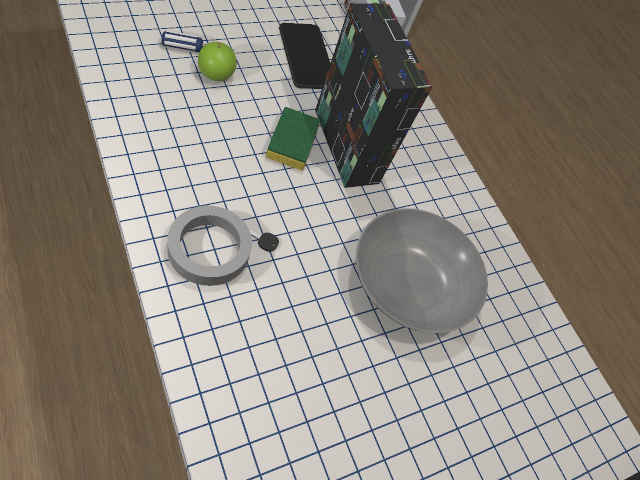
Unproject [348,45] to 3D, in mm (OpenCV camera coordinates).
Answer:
(39, -266, 765)

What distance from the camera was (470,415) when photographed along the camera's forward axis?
703 millimetres

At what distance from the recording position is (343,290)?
75.2 cm

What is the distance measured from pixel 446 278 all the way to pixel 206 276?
336 mm

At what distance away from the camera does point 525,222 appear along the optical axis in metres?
1.82

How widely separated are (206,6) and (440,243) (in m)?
0.58

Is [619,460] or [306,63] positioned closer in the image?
[619,460]

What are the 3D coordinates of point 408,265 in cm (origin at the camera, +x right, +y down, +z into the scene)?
(12.6, 3.6, 79.3)

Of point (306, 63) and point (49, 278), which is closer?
point (306, 63)

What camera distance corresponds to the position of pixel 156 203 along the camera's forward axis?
0.75 meters

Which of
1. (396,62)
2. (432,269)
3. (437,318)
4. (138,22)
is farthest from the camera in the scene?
(138,22)

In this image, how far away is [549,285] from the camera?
5.596 feet

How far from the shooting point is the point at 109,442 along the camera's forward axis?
1.20m

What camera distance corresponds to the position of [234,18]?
3.218ft

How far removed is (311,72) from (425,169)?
254mm

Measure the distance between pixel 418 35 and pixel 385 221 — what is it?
1.64 meters

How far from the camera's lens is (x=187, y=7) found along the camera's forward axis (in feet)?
3.17
